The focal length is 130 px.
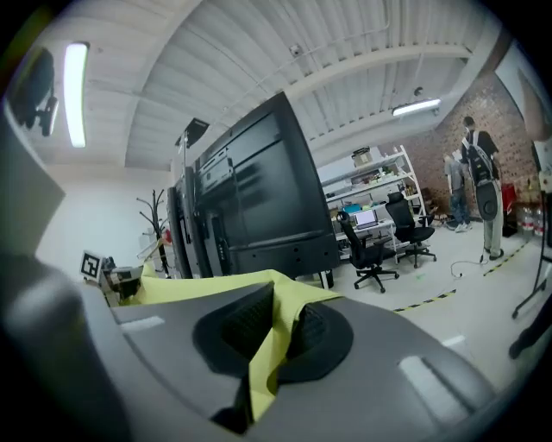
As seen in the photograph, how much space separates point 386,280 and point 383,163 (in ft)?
6.910

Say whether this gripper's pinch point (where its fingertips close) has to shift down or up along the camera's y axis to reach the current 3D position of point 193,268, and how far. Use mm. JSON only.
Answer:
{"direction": "down", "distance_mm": 201}

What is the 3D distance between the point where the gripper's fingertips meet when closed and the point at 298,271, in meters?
0.282

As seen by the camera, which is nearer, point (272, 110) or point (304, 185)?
point (304, 185)

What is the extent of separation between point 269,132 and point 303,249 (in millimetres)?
411

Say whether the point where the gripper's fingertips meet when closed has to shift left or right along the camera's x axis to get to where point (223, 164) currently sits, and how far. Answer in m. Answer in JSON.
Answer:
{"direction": "left", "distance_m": 0.172}

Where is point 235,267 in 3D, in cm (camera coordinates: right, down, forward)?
(-16.4, 18.7, 48.3)

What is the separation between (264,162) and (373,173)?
270.4 cm

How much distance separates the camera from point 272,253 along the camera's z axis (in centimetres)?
39.5

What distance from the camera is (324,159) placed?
9.520ft

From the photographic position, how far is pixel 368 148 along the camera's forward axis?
6.706ft

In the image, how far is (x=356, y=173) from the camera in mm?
2412

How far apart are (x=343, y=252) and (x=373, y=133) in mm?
2773

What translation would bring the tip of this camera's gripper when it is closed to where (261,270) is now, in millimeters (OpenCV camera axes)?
(-43, 117, 310)

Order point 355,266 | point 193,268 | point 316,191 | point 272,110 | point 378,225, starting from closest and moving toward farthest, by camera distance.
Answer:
1. point 316,191
2. point 272,110
3. point 193,268
4. point 355,266
5. point 378,225

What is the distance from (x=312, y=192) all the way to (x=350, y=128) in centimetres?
302.2

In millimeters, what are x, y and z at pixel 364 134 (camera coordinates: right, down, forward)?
(1990, -1945, 2320)

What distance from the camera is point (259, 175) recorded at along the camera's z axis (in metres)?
0.438

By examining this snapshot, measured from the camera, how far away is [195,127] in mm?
568

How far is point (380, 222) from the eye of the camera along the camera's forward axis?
73.80 inches

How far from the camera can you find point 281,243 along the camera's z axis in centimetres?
39.3

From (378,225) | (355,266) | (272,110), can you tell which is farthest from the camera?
(378,225)

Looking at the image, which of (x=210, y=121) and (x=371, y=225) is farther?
(x=371, y=225)

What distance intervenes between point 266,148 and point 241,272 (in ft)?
1.513

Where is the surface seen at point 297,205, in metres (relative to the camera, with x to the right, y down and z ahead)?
(0.063, -0.041, 0.383)

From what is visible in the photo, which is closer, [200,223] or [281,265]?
[281,265]

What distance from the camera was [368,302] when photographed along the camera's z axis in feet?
3.854
